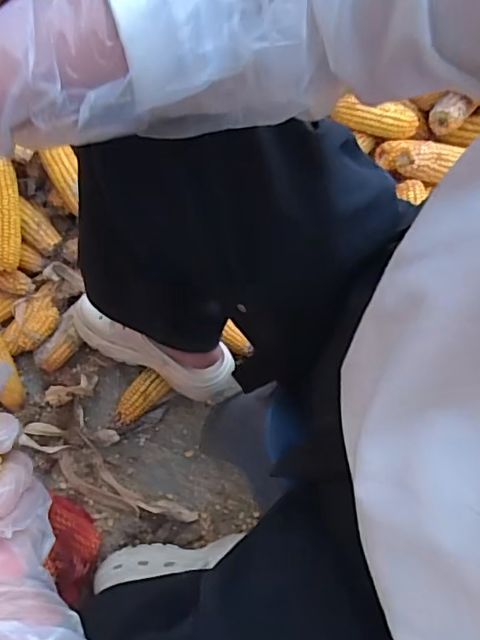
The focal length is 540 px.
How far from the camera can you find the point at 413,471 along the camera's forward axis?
260 millimetres

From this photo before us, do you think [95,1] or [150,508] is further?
[150,508]

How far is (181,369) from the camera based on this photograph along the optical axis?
76.6 centimetres

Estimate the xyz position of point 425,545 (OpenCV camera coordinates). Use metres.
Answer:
(0.077, 0.097, 0.245)

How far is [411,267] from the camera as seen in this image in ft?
0.938

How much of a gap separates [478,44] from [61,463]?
75.5 cm

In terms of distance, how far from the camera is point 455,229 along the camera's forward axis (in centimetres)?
26.5

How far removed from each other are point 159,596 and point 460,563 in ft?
1.647

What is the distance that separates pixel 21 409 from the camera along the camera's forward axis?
817 mm

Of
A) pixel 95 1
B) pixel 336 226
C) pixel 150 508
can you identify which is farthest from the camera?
pixel 150 508

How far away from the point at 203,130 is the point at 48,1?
121 millimetres

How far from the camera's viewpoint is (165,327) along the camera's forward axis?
0.697 meters

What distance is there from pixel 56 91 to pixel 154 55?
5.7 centimetres

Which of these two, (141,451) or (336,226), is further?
(141,451)

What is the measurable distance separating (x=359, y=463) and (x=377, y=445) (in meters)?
0.021

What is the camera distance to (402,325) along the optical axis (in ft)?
0.920

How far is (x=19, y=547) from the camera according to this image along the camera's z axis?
1.019ft

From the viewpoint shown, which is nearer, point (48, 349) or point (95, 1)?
point (95, 1)

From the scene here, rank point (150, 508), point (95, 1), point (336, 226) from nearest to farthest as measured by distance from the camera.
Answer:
point (95, 1)
point (336, 226)
point (150, 508)

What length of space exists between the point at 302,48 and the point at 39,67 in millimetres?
139

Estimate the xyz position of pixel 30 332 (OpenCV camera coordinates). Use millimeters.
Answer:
(-329, 20, 800)

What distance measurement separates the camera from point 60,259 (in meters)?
0.840

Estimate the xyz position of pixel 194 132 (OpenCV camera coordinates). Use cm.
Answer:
(-3.3, -12.5, 36.5)
